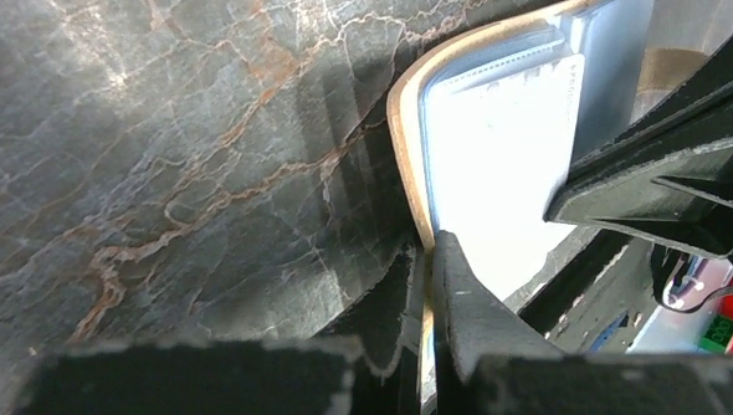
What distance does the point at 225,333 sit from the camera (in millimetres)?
123

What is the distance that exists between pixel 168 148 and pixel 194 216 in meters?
0.015

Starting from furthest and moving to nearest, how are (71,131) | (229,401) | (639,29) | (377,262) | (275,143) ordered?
(639,29) > (377,262) > (275,143) > (71,131) > (229,401)

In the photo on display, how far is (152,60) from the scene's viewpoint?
0.301 ft

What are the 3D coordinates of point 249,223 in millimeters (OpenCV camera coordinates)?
(-24, 3, 117)

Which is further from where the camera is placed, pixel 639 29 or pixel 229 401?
pixel 639 29

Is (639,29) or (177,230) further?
(639,29)

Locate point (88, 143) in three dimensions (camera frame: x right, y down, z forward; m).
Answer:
(-0.043, -0.010, 0.090)

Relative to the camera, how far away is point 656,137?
167 millimetres

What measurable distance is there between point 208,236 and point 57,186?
0.029 metres

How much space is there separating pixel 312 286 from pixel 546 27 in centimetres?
10.0

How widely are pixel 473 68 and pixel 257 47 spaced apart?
0.057 meters

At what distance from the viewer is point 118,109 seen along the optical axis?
9.1 cm

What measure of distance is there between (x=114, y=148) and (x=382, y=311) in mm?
51

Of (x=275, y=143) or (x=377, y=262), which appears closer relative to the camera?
(x=275, y=143)

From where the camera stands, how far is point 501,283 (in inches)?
7.29

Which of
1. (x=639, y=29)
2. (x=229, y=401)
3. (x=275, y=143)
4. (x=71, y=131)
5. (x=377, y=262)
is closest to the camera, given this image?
(x=229, y=401)

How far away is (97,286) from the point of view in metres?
0.100

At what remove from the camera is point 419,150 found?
0.130m

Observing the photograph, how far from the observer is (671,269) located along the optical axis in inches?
14.45

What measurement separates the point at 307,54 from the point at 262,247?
43 millimetres

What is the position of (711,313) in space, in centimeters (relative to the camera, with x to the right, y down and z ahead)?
(45.3, 14.2, 66.1)

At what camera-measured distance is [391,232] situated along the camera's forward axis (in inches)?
5.92
